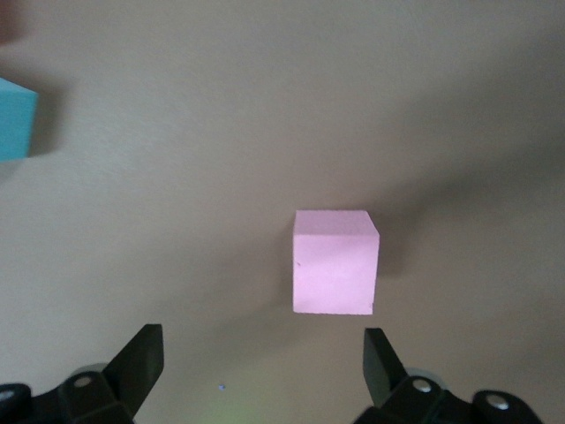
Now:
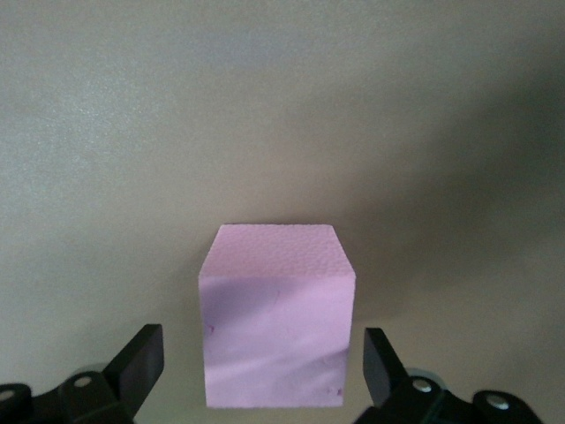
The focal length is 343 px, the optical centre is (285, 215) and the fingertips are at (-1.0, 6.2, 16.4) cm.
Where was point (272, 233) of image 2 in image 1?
[329, 215]
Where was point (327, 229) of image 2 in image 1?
[363, 213]
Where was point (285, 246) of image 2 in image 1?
[338, 221]
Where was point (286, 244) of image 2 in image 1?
[338, 220]
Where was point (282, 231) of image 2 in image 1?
[335, 214]
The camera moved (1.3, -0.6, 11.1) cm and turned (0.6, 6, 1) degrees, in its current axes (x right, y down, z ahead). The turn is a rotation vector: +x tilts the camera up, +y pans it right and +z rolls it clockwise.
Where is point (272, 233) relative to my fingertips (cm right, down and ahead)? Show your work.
In image 1: (329, 215)
Lens distortion: small
Corrected for the turn = (329, 215) rotated by (-0.6, -6, -1) degrees = (293, 218)
Shift in x = 293 - 272 = 21 px
Pixels from centre = 293 - 285 = 8 px
Depth = (focal length * move right - pixels from centre * move ahead) / shift = (343 * 1.3 - 8 * 11.1) / 21 = (445.9 - 88.8) / 21 = 357.1 / 21 = 17.0 cm
Right of the camera = (x - centre x) * depth / focal length = (272 - 285) * 17.0 / 343 = -0.6 cm
Down from the camera = (y - centre y) * depth / focal length = (233 - 215) * 17.0 / 343 = 0.9 cm
Offset = (right, down, depth) - fingertips = (-0.6, 0.9, 17.0) - (-1.0, 6.2, 16.4) = (0.4, -5.3, 0.6) cm
Between the fingers? no
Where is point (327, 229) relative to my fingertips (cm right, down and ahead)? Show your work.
In image 1: (363, 213)
Lens distortion: small
Corrected for the turn = (363, 213) rotated by (-0.6, -6, -1) degrees = (326, 216)
Shift in y = 216 - 229 = -13 px
Pixels from centre = 216 - 215 = 1 px
Depth = (focal length * move down - pixels from centre * move ahead) / shift = (343 * (-0.6) - 1 * 11.1) / (-13) = (-205.8 - 11.1) / (-13) = -216.9 / (-13) = 16.7 cm
Right of the camera = (x - centre x) * depth / focal length = (327 - 285) * 16.7 / 343 = 2.0 cm
Down from the camera = (y - centre y) * depth / focal length = (229 - 215) * 16.7 / 343 = 0.7 cm
Offset = (right, down, depth) - fingertips = (2.0, 0.7, 16.7) - (-1.0, 6.2, 16.4) = (3.0, -5.5, 0.3) cm
Between the fingers? no
